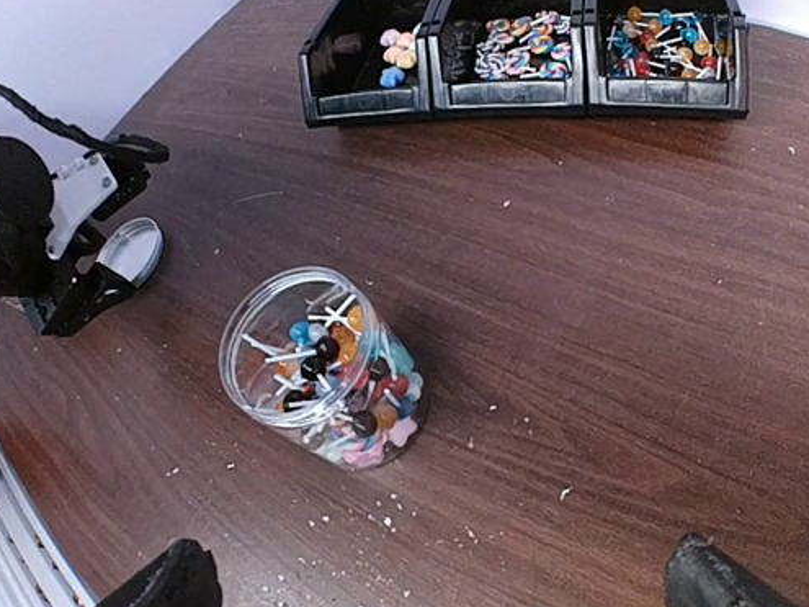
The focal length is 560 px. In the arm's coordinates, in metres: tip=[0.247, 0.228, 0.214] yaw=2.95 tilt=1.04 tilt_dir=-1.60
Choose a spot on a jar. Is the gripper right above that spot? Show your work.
Jar: at (311, 360)
Spot straight below the gripper: (545, 598)
Offset right in the image ≈ -0.108 m
Offset up in the image ≈ 0.124 m
Image right, in the arm's axes = (cos(yaw), sin(yaw)) = (cos(2.95), sin(2.95)) = (-0.982, 0.190)
Image up, in the arm's axes = (-sin(yaw), cos(yaw)) = (-0.190, -0.982)
Move = offset right × image right + offset up × image up = -0.108 × (-0.982, 0.190) + 0.124 × (-0.190, -0.982) = (0.082, -0.142) m
New position = tip + move = (0.247, 0.228) + (0.082, -0.142) = (0.329, 0.086) m
Length of the move = √(0.082² + (-0.142)²) = 0.164 m
Lined up (within 0.02 m)? 0.164 ≥ 0.02, so no
